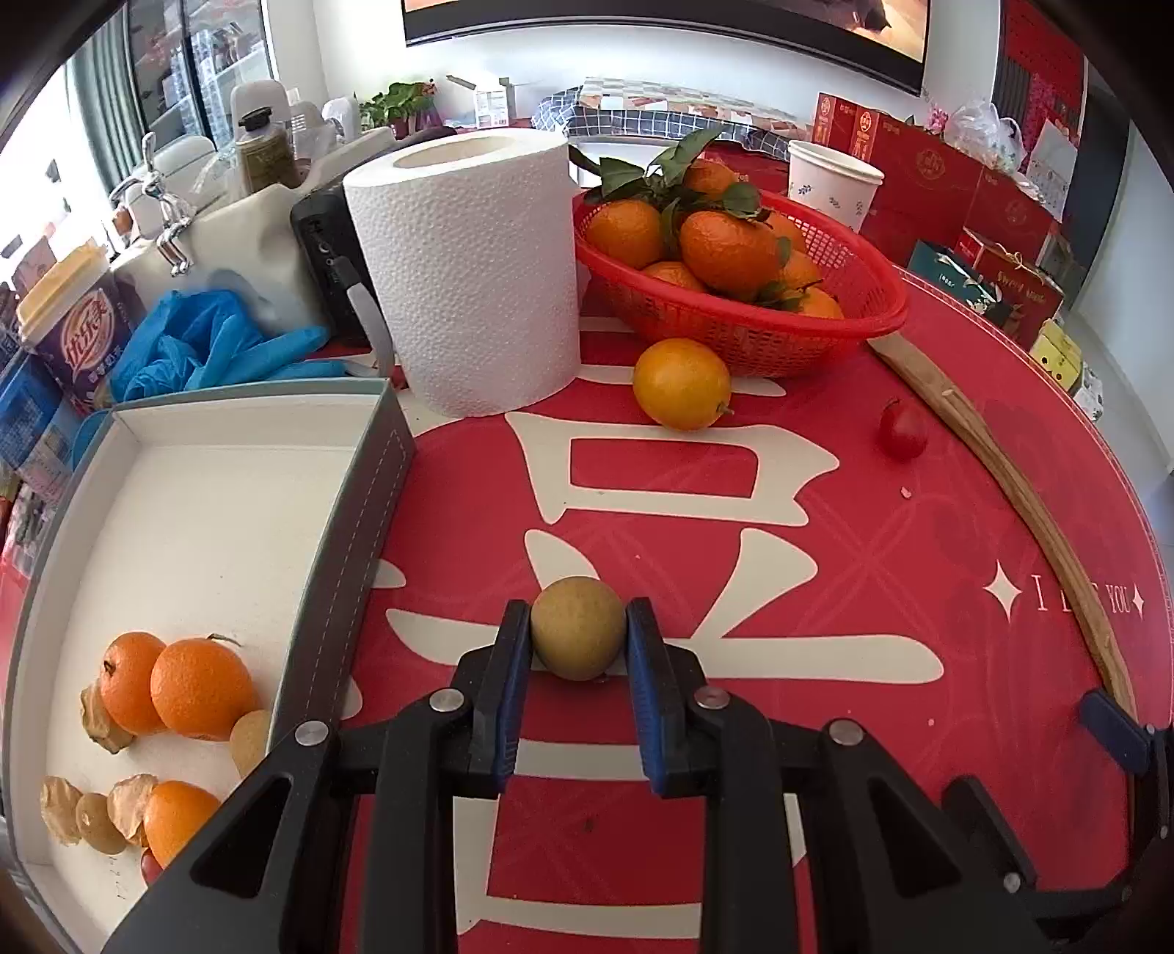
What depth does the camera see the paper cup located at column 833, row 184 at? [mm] 201 mm
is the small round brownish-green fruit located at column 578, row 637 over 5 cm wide No
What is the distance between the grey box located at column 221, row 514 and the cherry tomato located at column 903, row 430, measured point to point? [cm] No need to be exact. 29 cm
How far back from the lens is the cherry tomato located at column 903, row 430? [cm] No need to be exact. 15 cm
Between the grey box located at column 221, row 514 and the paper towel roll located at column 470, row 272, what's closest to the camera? The paper towel roll
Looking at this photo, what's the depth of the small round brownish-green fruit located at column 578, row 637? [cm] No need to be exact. 10 cm
